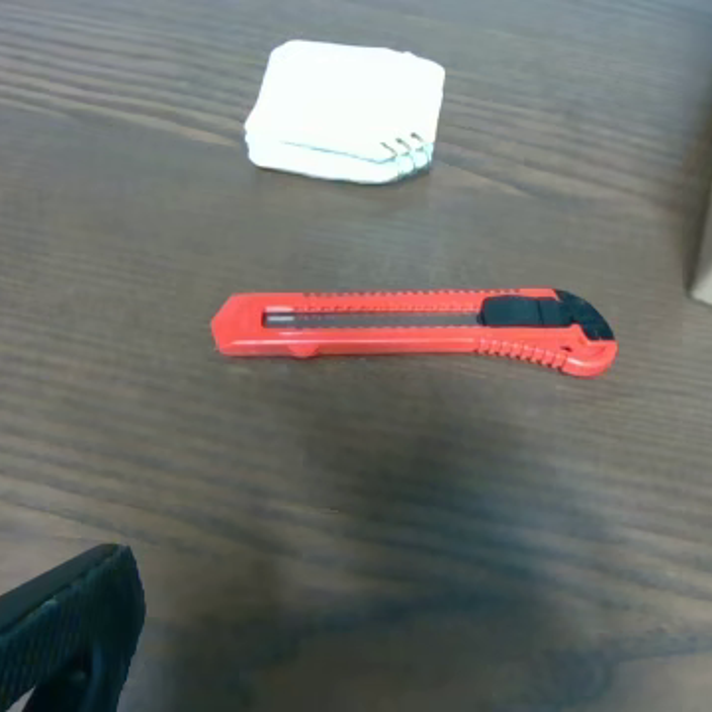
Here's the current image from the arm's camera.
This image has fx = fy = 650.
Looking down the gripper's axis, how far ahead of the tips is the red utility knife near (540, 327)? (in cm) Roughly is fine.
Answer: 15 centimetres.
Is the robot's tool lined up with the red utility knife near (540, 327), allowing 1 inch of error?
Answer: No.
